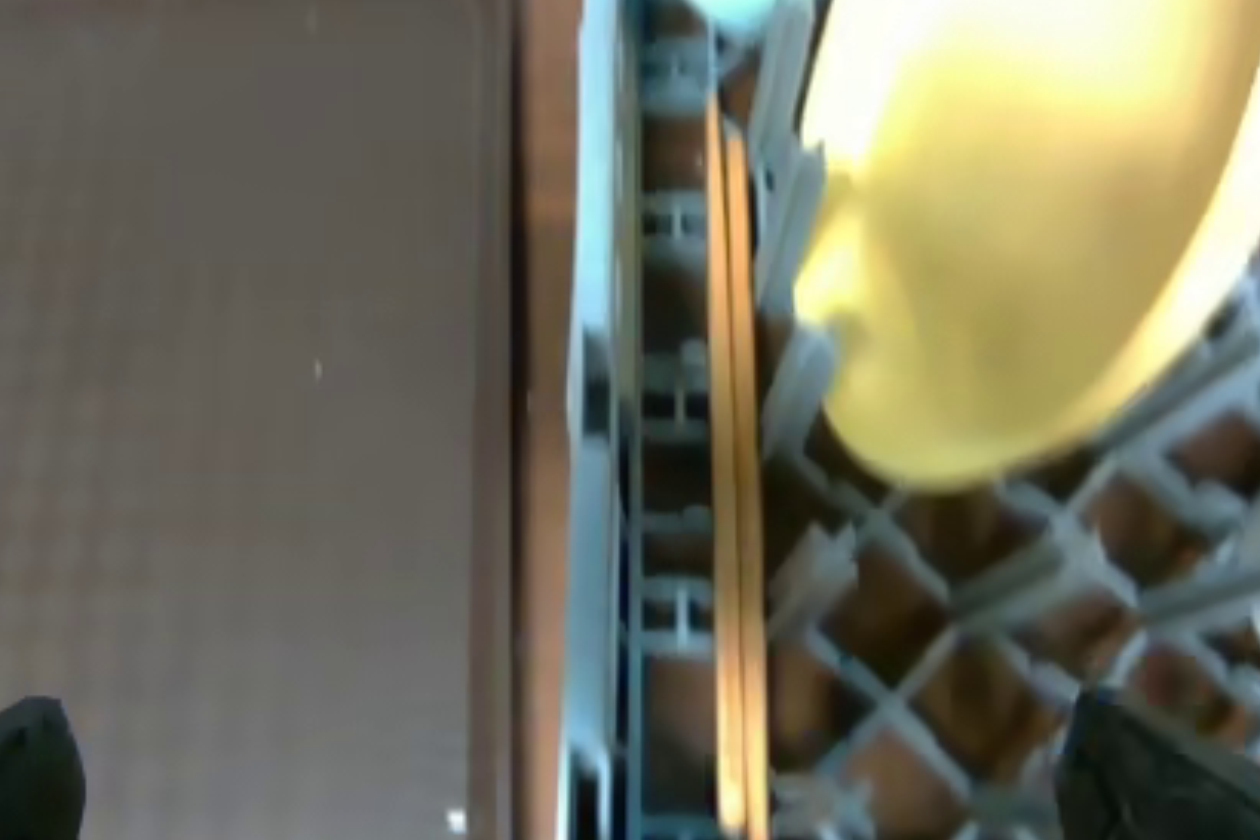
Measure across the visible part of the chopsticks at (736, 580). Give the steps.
True size: about 23.8 cm
Edges: (722, 114), (744, 837)
Size in the image = sqrt((744 - 722)^2 + (837 - 114)^2) = 723 px
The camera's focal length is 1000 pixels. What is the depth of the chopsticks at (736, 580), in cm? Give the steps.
Distance = focal length * true size / size in the image = 1000 * 23.8 / 723 = 32.9 cm
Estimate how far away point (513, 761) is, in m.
0.294
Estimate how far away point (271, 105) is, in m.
0.388
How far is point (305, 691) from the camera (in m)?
0.307
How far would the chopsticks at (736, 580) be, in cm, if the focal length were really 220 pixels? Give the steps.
Distance = focal length * true size / size in the image = 220 * 23.8 / 723 = 7.2 cm
